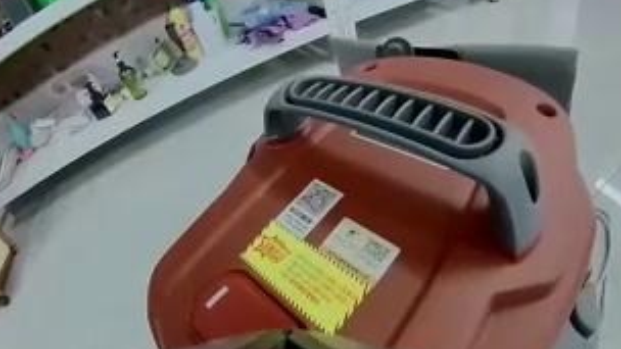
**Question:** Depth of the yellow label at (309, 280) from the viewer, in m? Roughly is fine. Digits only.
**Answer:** 0.13

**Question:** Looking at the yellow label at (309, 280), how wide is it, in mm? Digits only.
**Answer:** 26

